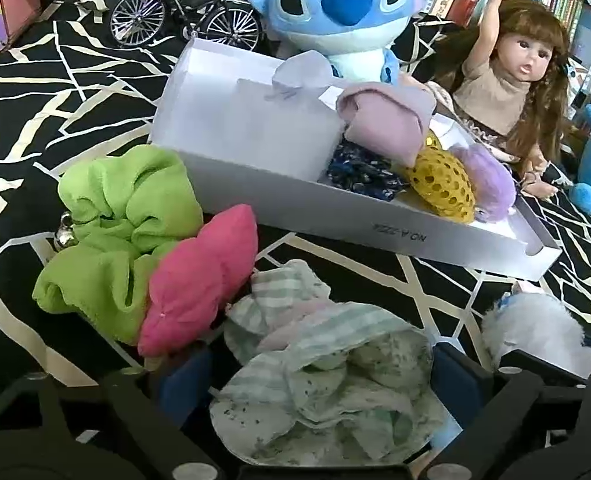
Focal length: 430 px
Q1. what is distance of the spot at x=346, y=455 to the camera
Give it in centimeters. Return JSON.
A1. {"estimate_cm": 14.0}

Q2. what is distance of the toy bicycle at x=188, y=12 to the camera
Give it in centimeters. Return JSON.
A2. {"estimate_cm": 41.6}

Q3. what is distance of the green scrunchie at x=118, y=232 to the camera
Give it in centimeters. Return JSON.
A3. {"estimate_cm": 16.4}

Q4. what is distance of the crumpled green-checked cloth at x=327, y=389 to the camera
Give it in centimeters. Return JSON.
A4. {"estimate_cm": 13.3}

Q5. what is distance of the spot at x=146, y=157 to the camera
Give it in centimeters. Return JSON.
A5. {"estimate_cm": 17.5}

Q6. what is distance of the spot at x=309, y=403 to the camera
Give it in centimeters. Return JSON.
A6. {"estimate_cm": 13.2}

